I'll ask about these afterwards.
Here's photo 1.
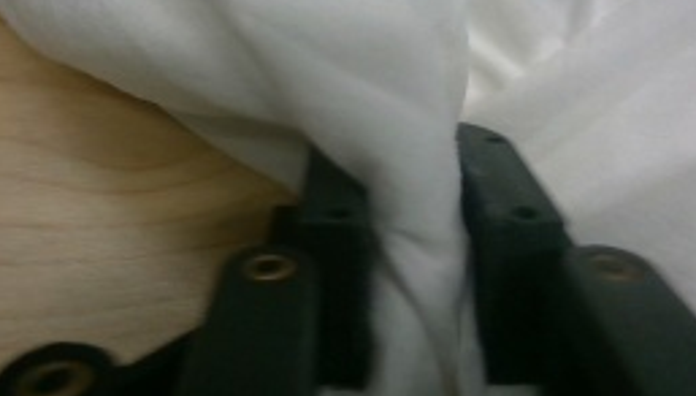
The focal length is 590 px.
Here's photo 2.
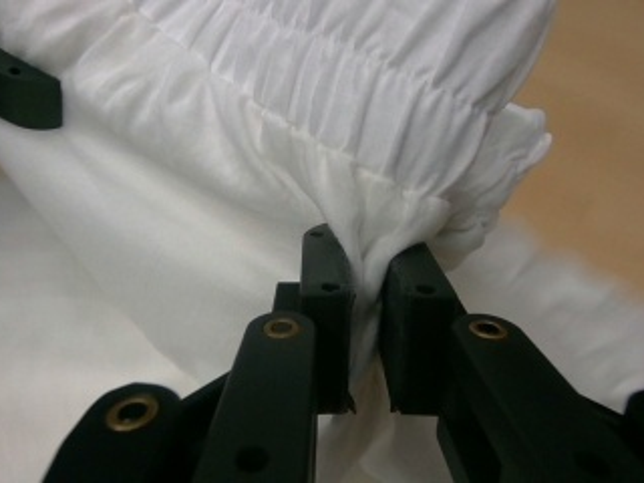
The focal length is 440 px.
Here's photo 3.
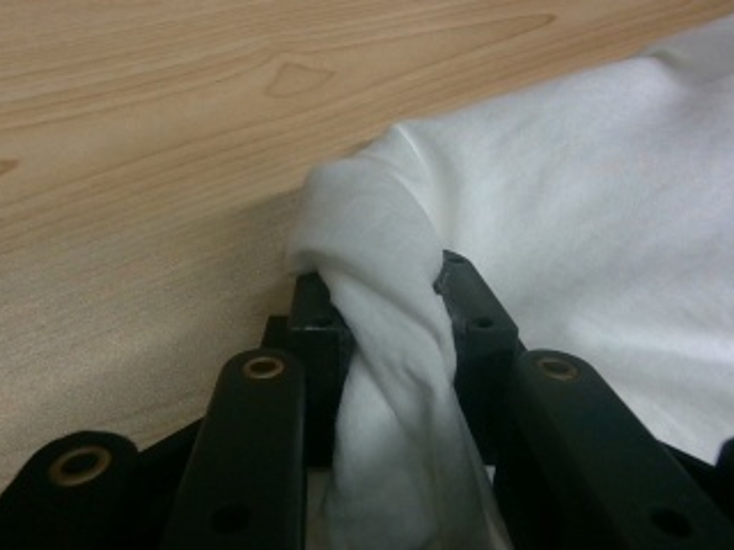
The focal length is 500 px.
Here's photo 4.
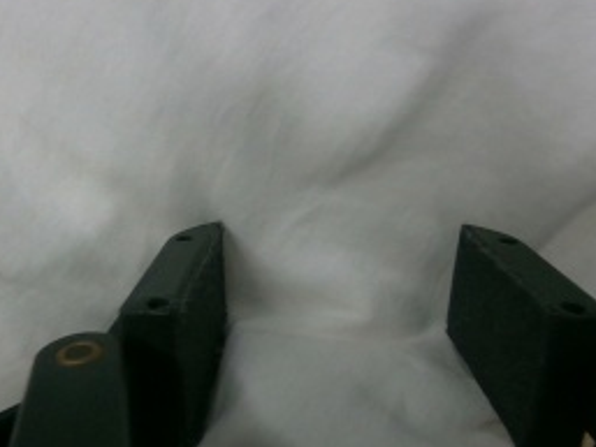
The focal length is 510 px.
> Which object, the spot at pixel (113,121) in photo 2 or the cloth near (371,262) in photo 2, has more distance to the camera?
The spot at pixel (113,121) in photo 2.
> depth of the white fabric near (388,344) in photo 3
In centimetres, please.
8.2 cm.
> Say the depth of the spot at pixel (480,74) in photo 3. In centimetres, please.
15.8 cm.
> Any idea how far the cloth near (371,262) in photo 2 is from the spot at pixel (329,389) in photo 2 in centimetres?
2.8 cm.
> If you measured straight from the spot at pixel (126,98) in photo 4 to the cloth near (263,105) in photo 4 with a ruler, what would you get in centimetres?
3.9 cm.
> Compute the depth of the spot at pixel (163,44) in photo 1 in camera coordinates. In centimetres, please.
8.9 cm.
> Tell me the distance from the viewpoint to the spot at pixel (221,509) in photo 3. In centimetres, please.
5.0 cm.
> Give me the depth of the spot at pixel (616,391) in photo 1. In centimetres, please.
5.9 cm.
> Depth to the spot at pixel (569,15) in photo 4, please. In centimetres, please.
11.6 cm.
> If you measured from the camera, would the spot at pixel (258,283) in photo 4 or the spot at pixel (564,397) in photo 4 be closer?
The spot at pixel (564,397) in photo 4.
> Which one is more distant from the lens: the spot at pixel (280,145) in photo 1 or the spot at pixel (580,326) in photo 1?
The spot at pixel (280,145) in photo 1.
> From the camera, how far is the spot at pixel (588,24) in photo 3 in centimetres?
18.4 cm.
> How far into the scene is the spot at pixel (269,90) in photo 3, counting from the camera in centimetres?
13.5 cm.
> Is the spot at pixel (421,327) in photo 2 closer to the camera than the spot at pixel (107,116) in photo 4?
Yep.
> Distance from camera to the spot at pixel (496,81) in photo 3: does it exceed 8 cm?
Yep.
